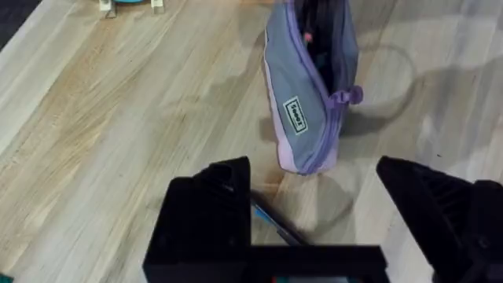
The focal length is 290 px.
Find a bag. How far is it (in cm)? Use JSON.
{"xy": [308, 28], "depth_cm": 37.4}
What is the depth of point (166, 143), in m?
0.36
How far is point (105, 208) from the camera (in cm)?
33.5
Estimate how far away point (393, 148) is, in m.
0.37
